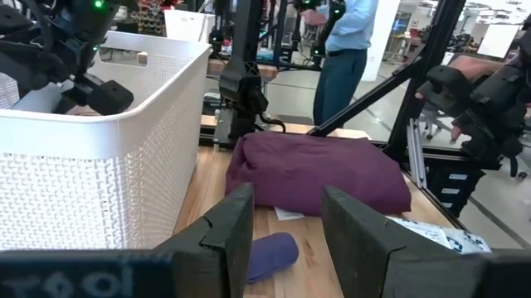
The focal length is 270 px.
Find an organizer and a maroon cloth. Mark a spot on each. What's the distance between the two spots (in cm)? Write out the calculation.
Organizer: pixel (96, 170), depth ≈ 15.5 cm
Maroon cloth: pixel (290, 164), depth ≈ 45.3 cm
Offset in the image plane ≈ 13.9 cm
Depth offset = 45.3 - 15.5 = 29.8 cm
Straight-line distance = √(offset in the image plane² + depth offset²) = √(13.9² + 29.8²) = 32.9 cm
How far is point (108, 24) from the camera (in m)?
0.329
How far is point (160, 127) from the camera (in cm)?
21.0
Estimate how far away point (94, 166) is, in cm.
15.3
